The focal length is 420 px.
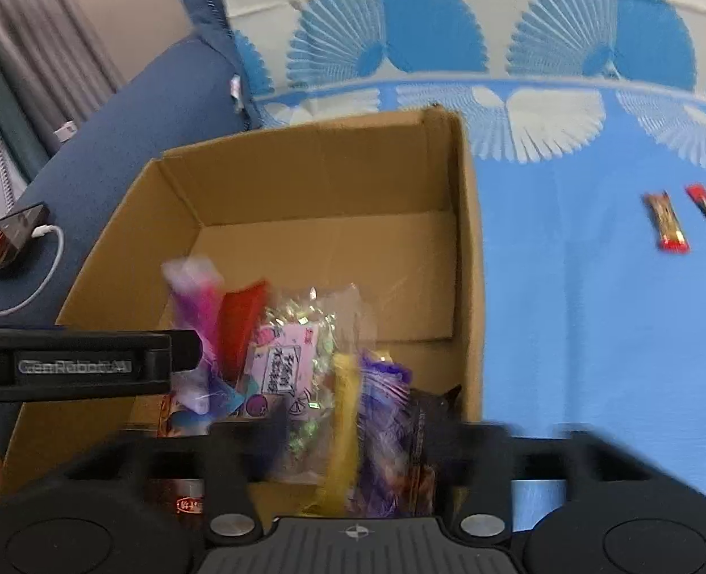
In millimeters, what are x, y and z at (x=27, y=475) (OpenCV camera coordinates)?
(-221, 125, 203)

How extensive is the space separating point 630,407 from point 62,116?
0.94 metres

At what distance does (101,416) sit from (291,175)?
258 millimetres

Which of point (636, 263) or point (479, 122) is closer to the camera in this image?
point (636, 263)

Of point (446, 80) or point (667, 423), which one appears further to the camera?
point (446, 80)

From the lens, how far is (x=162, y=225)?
37.2cm

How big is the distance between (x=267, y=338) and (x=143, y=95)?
1.210 ft

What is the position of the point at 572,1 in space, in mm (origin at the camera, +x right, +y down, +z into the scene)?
(264, -351, 380)

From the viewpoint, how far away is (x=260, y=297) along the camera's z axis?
33.3cm

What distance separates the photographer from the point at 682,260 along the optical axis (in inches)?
11.55

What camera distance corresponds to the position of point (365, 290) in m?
0.33

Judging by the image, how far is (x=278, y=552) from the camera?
5.0 cm

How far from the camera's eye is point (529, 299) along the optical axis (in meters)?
0.32

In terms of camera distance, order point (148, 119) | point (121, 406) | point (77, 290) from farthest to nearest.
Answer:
point (148, 119) → point (121, 406) → point (77, 290)

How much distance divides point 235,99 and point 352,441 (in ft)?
1.57

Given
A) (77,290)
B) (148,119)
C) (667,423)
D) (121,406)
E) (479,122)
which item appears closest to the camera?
(667,423)

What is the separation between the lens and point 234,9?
1.547 ft

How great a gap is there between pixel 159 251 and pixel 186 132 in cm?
16.6

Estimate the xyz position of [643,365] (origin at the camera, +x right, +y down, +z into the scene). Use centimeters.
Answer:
(21.6, 5.6, 25.9)

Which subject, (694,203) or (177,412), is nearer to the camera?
(177,412)

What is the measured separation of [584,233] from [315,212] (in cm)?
25.0

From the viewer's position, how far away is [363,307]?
0.32m

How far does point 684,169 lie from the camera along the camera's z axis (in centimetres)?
34.8
